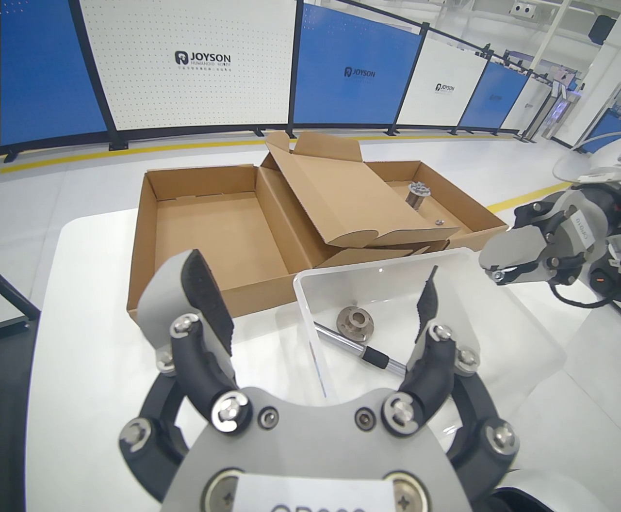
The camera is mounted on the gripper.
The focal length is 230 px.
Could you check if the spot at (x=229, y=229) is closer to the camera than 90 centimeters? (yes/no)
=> yes
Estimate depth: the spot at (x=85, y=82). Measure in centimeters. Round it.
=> about 130 centimeters
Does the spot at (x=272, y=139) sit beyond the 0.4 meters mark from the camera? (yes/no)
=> yes
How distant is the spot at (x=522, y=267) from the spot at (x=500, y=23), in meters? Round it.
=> about 4.09 meters
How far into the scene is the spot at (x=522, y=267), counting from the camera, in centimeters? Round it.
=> about 22 centimeters
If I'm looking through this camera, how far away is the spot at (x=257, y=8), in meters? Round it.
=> about 1.36 meters
